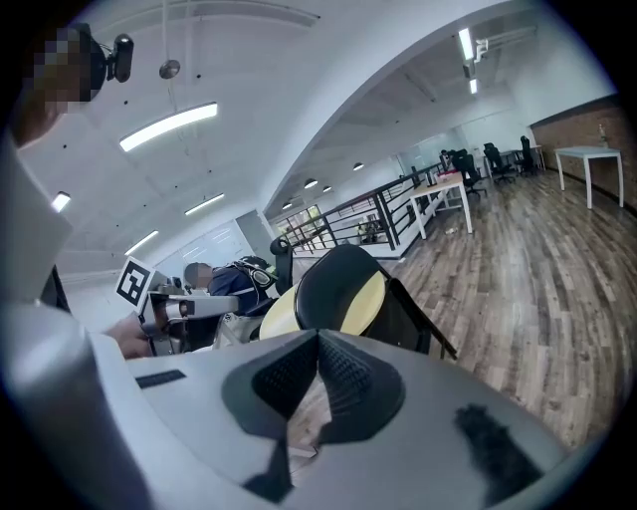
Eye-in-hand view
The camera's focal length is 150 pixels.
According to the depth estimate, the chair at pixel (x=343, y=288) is 0.50 m from the camera.
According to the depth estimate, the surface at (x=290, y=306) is 0.71 m from the camera.
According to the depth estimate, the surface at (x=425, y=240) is 2.06 m from the camera.
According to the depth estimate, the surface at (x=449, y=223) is 2.11 m from the camera.
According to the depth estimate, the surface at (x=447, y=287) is 1.11 m from the camera.
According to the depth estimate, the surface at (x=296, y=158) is 2.49 m from the camera.
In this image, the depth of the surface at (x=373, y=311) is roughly 0.43 m.
